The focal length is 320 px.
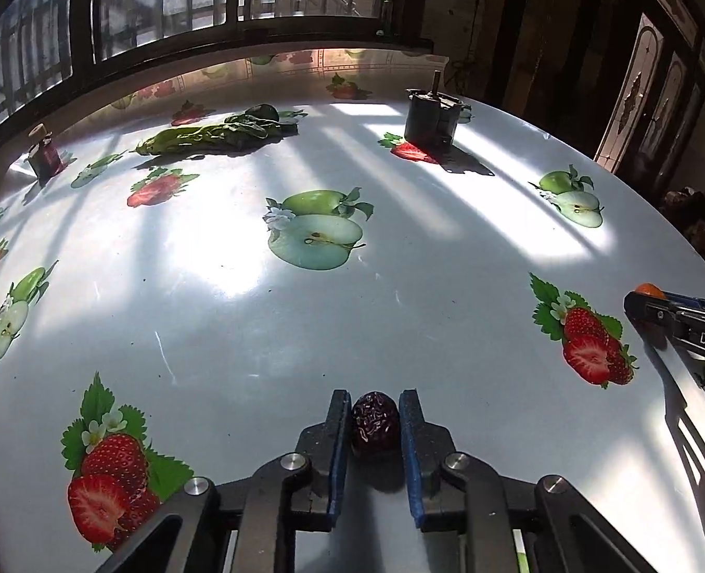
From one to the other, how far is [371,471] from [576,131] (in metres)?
1.619

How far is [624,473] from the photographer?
93mm

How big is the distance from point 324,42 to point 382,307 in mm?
1162

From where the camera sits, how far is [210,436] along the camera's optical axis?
0.110 metres

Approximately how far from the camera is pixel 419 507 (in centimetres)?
6.0

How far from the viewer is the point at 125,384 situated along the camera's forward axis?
121 mm

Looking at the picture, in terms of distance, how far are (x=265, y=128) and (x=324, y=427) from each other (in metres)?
0.316

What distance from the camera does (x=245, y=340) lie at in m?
0.143

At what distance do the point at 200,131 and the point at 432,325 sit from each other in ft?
1.018

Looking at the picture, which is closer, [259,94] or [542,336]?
[542,336]

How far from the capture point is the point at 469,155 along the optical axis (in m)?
0.320

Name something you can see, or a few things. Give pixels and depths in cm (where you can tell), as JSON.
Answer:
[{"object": "dark red wrinkled date", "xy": [375, 422], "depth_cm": 10.2}, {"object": "table", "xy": [220, 288], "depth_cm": 16.5}, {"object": "small jar", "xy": [44, 154]}, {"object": "dark metal motor", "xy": [431, 119], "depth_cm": 29.7}]

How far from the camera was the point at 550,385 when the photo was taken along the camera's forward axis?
0.429ft

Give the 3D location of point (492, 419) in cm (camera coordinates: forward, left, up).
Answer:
(12.0, -6.0, -5.7)

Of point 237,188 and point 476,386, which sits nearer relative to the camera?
point 476,386

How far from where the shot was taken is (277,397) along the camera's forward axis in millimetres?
125

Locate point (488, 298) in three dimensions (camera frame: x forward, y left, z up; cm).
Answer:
(16.9, -7.6, -0.6)

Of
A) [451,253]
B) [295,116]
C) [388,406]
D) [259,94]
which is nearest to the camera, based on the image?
[388,406]
